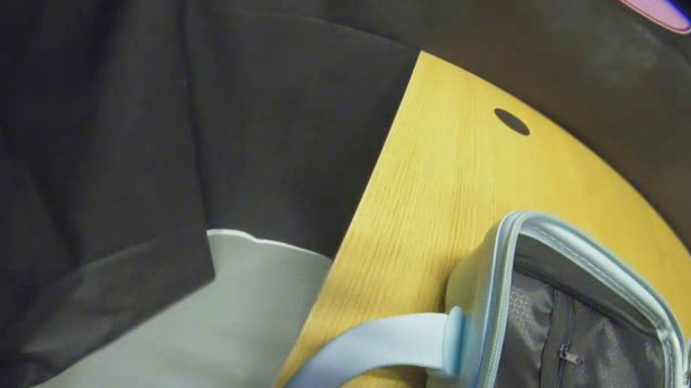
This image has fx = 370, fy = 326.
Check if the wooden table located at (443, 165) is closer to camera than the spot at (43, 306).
yes
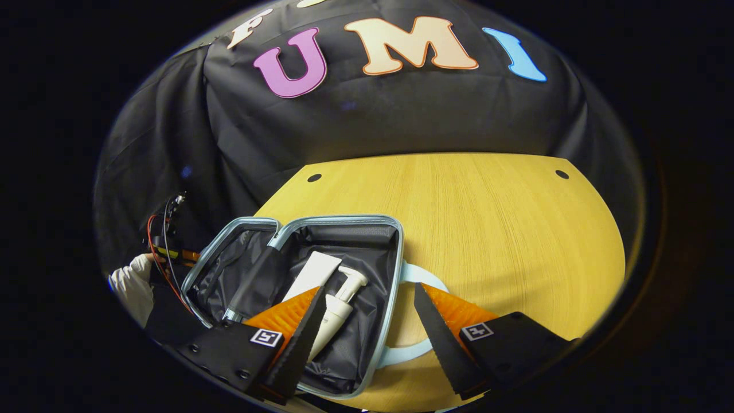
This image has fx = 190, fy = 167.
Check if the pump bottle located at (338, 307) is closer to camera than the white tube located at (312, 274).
yes
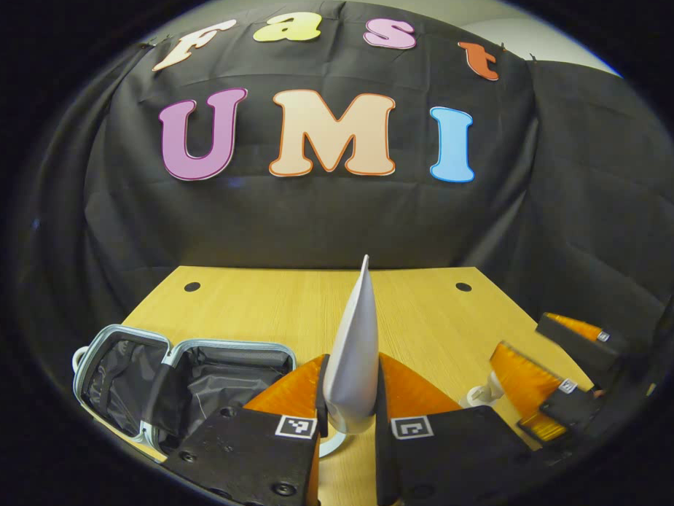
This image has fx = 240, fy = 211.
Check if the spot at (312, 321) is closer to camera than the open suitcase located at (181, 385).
no
